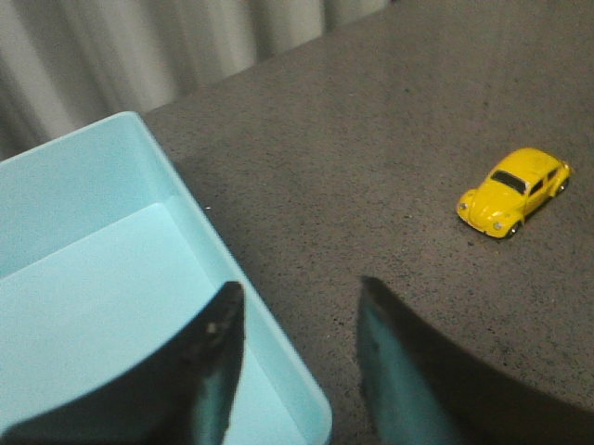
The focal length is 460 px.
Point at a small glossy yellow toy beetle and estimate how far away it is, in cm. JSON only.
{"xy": [529, 176], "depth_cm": 36.8}
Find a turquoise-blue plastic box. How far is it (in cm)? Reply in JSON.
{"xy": [114, 257], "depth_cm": 40.4}
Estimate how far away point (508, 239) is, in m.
0.374
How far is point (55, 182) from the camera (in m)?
0.384
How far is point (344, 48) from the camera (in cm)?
63.5
